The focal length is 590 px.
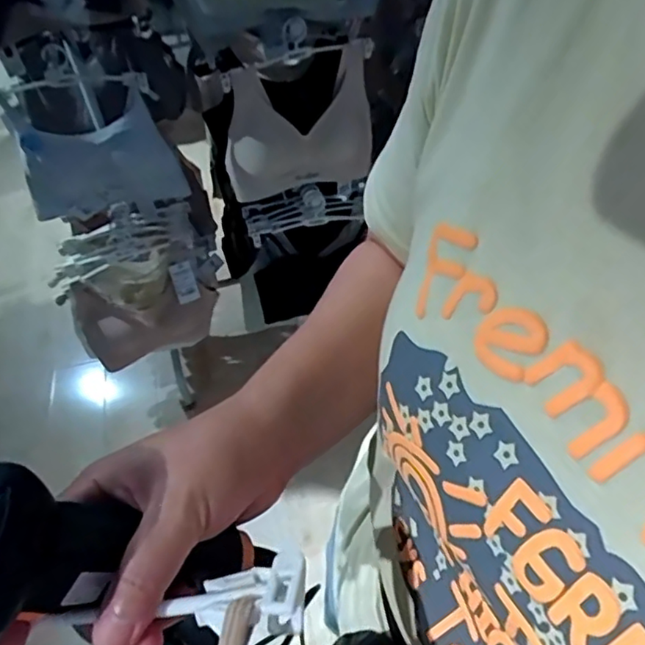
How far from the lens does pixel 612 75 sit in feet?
0.598

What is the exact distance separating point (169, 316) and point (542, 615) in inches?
45.87

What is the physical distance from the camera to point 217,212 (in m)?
1.844

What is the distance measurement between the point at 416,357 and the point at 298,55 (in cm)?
95.3

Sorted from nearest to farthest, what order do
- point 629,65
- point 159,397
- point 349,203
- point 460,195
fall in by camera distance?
point 629,65
point 460,195
point 349,203
point 159,397

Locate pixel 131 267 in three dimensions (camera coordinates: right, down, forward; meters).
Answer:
(-0.426, -0.124, 1.311)

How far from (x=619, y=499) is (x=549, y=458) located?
0.079 ft

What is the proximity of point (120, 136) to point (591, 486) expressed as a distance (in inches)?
44.89

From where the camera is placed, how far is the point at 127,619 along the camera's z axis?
0.227 metres

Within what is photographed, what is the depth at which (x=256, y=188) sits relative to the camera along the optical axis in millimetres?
1119

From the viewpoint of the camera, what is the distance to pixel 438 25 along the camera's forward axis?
24.5cm

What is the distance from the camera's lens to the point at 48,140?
1.066 m

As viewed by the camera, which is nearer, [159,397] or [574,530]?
[574,530]

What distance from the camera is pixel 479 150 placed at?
0.219m

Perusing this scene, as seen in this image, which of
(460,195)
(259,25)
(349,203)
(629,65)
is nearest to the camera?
(629,65)

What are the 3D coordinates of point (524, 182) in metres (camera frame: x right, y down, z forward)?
(0.070, -0.048, 0.203)

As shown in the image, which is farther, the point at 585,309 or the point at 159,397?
the point at 159,397

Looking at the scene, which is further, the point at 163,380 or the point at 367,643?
the point at 163,380

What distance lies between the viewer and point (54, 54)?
1.039 meters

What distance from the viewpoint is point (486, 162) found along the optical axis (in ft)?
0.707

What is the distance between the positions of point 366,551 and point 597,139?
290mm

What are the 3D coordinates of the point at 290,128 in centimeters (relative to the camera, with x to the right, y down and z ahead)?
(-6.0, -36.2, 109.7)

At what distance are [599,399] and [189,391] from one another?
1.634m
